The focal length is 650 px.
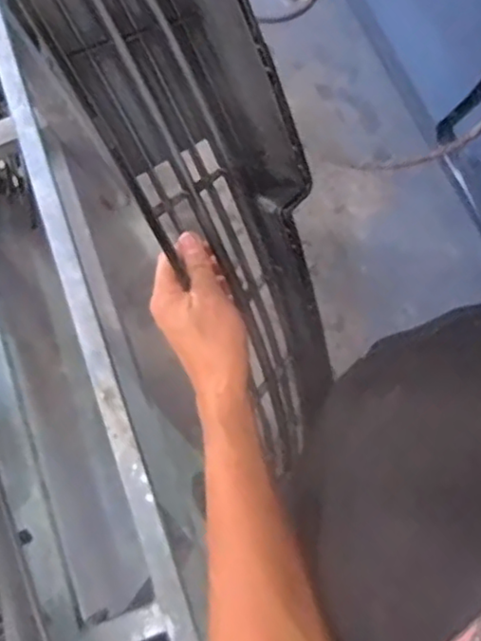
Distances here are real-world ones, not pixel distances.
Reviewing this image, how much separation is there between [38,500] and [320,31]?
1336 millimetres

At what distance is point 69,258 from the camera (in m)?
0.74

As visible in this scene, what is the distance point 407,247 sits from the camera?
4.990 ft

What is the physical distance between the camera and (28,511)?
26.87 inches

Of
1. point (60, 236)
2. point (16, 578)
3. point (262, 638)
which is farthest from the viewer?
point (60, 236)

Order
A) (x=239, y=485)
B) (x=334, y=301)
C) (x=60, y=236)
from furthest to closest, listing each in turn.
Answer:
(x=334, y=301) → (x=60, y=236) → (x=239, y=485)

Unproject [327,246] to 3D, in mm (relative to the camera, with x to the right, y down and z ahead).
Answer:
(198, -172, 1474)

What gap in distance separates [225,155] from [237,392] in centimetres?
19.4

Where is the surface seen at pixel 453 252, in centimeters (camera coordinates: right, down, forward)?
(49.9, -16.3, 153.5)

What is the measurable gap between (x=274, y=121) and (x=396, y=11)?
0.61 meters

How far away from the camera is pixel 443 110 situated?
1.04m

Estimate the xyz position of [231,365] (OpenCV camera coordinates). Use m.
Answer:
(-0.007, 0.033, 0.505)

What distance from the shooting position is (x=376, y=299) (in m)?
1.47

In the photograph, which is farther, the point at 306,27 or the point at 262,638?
the point at 306,27

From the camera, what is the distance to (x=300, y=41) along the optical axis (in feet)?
5.03

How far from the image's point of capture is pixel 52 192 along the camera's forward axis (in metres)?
0.77

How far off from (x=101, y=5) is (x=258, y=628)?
0.41m

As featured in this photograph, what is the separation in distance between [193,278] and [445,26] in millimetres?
685

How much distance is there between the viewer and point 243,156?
1.842 ft

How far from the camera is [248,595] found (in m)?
0.43

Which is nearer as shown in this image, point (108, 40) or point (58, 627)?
point (108, 40)

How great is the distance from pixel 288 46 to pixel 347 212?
16.94 inches
